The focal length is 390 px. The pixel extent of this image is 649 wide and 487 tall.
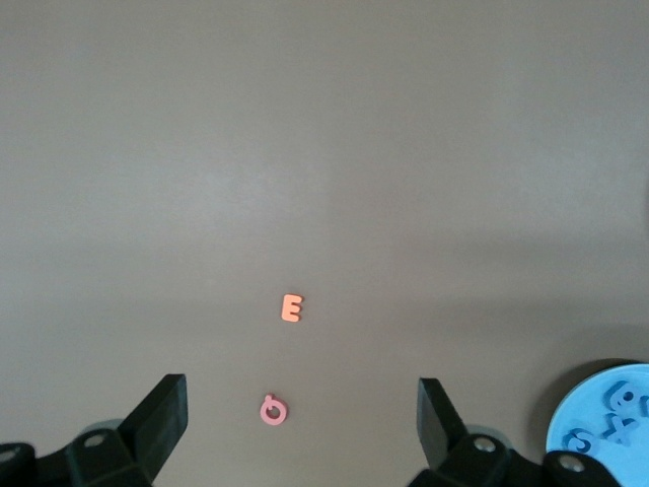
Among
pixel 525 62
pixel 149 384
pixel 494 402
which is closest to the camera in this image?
pixel 525 62

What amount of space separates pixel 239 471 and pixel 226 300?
0.734 feet

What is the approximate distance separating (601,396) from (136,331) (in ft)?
1.85

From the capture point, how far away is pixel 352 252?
18.25 inches

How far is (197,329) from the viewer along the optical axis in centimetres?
49.4

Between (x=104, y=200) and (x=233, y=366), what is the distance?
265 millimetres

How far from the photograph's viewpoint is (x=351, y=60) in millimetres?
445

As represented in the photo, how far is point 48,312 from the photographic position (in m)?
0.52

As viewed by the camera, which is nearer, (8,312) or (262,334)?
(262,334)

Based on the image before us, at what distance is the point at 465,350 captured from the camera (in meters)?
0.46

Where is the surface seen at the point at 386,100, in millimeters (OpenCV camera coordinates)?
(67, -166, 445)

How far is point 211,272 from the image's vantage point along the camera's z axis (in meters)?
0.48

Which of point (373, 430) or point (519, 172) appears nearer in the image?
point (519, 172)

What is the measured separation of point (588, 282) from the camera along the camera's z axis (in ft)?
1.43

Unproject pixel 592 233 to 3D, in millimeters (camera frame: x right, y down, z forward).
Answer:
(294, -15, 432)

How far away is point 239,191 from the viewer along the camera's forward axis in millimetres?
473

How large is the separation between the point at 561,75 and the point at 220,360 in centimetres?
51.3
